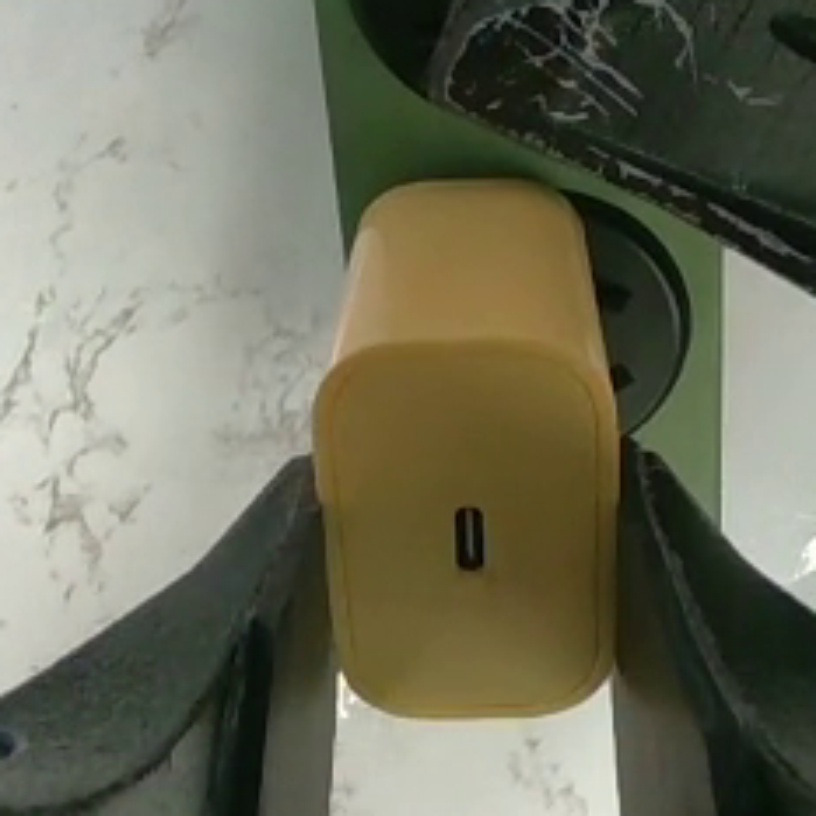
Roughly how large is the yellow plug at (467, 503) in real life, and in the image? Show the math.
Physical span ≈ 5.7 cm
Edges: (467, 183), (467, 716)
Span in the image = 716 - 183 = 533 px
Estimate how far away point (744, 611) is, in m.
0.099
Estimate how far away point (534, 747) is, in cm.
28.0
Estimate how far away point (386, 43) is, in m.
0.152
